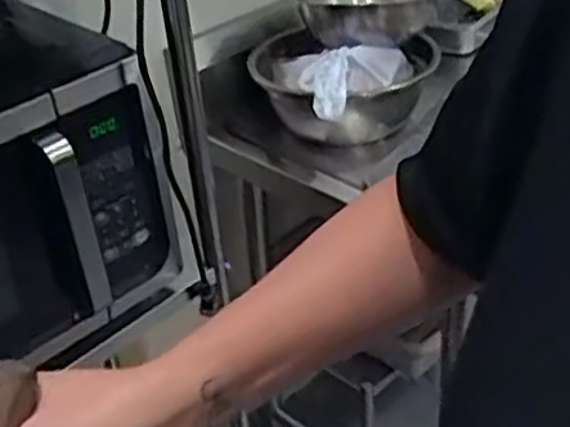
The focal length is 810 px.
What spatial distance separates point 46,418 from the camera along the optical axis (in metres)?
0.348

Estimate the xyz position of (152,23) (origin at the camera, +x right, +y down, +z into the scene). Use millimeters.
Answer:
(-120, -171, 727)

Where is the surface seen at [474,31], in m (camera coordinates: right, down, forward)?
(0.326, -0.313, 1.385)

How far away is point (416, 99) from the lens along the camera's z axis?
1217 millimetres

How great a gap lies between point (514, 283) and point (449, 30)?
45.36 inches

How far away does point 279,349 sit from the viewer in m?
0.408

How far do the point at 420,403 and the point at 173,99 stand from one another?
3.352ft

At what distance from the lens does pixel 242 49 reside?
1.258 meters

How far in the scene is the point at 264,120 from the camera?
4.019 feet

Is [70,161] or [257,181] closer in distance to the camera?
[70,161]

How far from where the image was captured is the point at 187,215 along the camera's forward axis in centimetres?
87.5

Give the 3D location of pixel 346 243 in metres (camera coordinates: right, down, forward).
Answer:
(0.034, 0.017, 0.441)

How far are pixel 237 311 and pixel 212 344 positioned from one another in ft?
0.091

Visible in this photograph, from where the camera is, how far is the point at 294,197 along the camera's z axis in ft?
4.510

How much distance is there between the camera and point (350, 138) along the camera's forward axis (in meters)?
1.200

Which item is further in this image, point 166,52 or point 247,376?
point 166,52

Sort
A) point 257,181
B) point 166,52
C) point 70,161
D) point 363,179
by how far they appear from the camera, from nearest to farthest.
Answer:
point 70,161 < point 166,52 < point 363,179 < point 257,181

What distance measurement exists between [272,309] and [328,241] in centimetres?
5.6

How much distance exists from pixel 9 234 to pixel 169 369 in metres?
0.360

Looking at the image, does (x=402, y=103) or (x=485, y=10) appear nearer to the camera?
(x=402, y=103)

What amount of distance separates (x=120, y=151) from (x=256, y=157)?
1.498 feet

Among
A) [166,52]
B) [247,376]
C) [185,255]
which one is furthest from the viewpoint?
[185,255]

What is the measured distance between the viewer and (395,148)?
3.888ft
